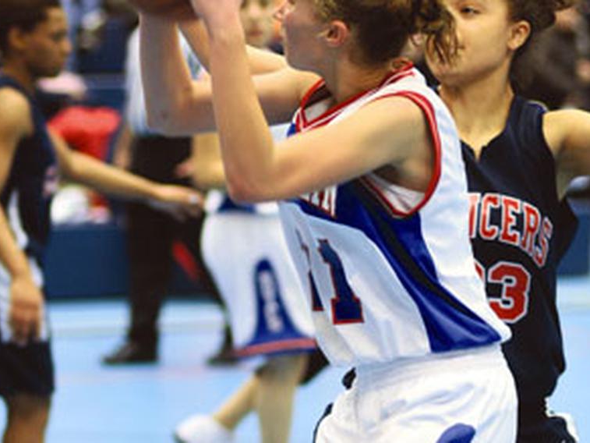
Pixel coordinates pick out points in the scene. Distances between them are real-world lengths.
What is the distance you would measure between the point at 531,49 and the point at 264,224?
2721 millimetres

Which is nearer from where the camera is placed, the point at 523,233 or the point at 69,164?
the point at 523,233

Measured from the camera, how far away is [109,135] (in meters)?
14.3

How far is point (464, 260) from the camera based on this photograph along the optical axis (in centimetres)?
405

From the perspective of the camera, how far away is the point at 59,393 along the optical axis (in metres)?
9.93

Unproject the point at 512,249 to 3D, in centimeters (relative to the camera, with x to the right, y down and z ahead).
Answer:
(44, 6, 463)

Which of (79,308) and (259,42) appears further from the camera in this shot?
(79,308)

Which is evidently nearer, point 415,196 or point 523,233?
point 415,196

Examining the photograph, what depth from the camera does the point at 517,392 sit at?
181 inches

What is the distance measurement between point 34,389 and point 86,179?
39.5 inches

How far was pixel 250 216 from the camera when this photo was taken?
25.9 feet

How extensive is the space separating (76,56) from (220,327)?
5.61 metres

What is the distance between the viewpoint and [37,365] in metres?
6.43

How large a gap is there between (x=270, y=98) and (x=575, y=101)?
396 inches

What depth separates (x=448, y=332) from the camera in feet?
13.0

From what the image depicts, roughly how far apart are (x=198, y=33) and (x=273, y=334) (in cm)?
333

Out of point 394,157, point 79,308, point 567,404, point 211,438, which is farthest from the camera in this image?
point 79,308

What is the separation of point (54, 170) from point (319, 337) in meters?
2.64

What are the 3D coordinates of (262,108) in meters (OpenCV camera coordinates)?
(-0.06, -0.22, 4.44)

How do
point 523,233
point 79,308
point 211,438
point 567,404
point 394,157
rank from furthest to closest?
point 79,308
point 567,404
point 211,438
point 523,233
point 394,157

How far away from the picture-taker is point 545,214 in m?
4.68

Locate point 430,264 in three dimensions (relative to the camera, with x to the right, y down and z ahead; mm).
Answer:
(236, 75, 3944)

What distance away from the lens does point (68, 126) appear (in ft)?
45.6
